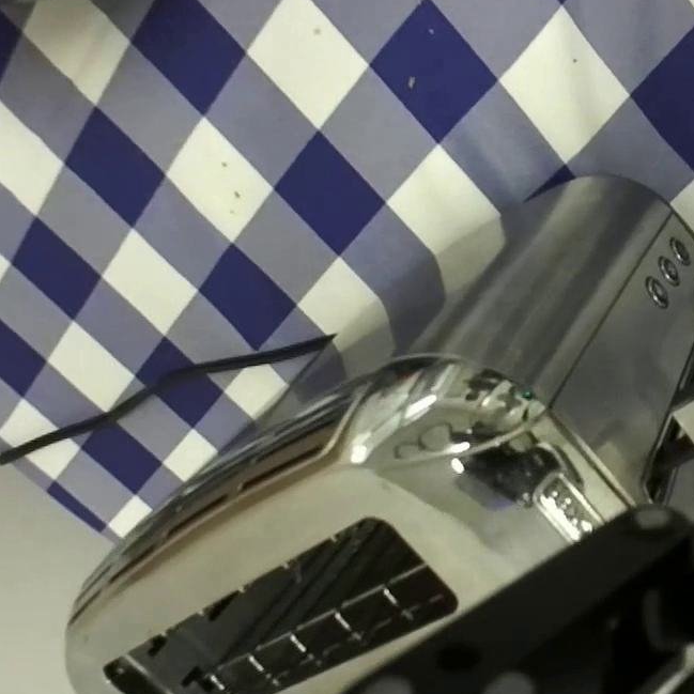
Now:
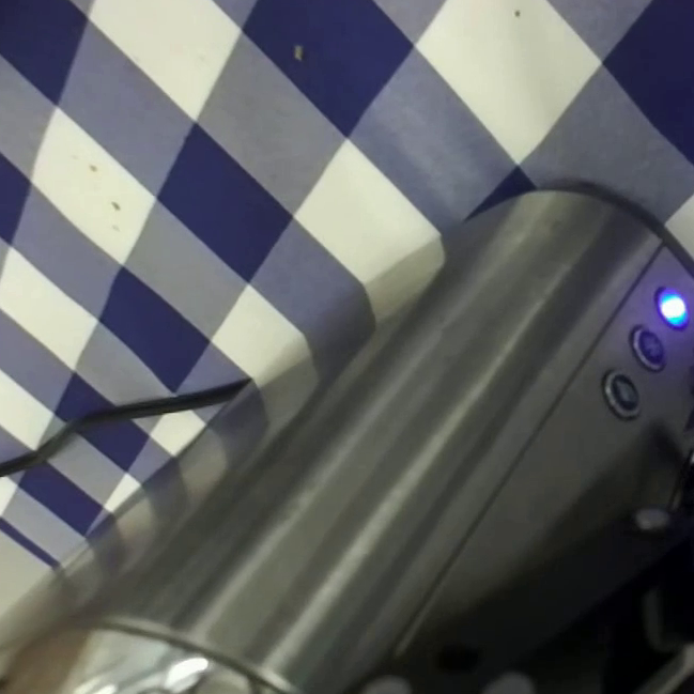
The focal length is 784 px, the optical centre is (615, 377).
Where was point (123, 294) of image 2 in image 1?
[226, 267]
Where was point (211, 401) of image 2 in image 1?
[288, 356]
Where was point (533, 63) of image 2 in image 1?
[581, 94]
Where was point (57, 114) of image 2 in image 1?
[202, 122]
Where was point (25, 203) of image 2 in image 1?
[155, 193]
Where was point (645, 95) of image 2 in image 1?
[658, 118]
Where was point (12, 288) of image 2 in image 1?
[124, 264]
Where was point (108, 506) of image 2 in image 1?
[167, 462]
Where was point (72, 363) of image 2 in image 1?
[164, 328]
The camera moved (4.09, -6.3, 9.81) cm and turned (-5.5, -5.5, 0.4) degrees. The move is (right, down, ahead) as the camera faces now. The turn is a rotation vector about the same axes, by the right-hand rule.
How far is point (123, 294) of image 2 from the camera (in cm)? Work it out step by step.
Same point in image 1: (226, 267)
Lens distortion: small
Corrected for the turn = (226, 267) rotated by (5.5, 5.5, -0.4) degrees = (309, 198)
Shift in x = 309 − 123 = 186 px
Pixels from centre = 309 − 615 = -306 px
Depth = (focal length × move right − pixels from centre × move ahead) ÷ shift = (784 × 4.09 − (-306) × 9.81) ÷ 186 = (3206.56 − (-3001.86)) ÷ 186 = 6208.42 ÷ 186 = 33.4 cm
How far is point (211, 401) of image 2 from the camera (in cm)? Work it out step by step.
Same point in image 1: (288, 356)
Lens distortion: small
Corrected for the turn = (288, 356) rotated by (5.5, 5.5, -0.4) degrees = (371, 284)
Shift in x = 371 − 211 = 160 px
Pixels from centre = 371 − 615 = -244 px
Depth = (focal length × move right − pixels from centre × move ahead) ÷ shift = (784 × 4.09 − (-244) × 9.81) ÷ 160 = (3206.56 − (-2393.64)) ÷ 160 = 5600.2 ÷ 160 = 35.0 cm
